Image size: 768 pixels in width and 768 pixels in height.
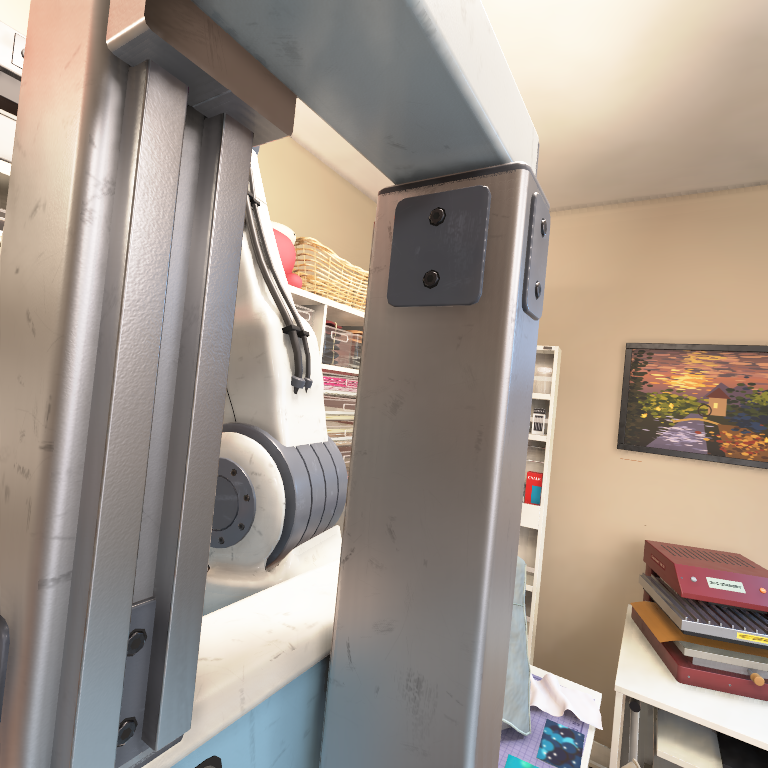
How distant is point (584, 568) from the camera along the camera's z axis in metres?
1.946

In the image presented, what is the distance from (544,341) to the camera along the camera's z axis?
2.103 meters

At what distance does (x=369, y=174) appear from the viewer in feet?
6.355

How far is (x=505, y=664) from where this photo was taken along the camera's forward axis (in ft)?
0.581

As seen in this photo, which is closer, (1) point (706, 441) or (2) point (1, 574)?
(2) point (1, 574)

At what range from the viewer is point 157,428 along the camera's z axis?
12.3cm

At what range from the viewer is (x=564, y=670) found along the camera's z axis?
196.0 centimetres

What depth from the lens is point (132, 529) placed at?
4.33 inches

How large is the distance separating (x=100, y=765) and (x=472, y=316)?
0.163 metres

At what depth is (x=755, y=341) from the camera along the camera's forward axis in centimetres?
169.1

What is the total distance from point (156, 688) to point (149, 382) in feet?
0.279

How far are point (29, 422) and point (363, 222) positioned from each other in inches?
86.18

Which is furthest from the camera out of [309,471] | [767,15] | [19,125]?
[767,15]

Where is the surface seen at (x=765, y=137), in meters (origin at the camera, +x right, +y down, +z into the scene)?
(1.238, -0.800, 1.433)

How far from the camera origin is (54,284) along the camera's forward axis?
0.347ft

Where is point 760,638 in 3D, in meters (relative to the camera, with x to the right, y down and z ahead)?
(1.066, 0.721, 1.250)

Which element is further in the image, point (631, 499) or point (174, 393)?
point (631, 499)

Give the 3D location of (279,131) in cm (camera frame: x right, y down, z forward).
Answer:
(-3.1, -7.4, 13.0)

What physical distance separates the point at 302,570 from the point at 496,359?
226mm

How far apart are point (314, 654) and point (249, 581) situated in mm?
116

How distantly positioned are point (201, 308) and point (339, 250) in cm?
198.1

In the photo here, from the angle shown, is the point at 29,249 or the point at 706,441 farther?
the point at 706,441

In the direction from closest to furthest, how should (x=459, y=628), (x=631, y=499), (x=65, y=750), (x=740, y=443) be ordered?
(x=65, y=750) < (x=459, y=628) < (x=740, y=443) < (x=631, y=499)
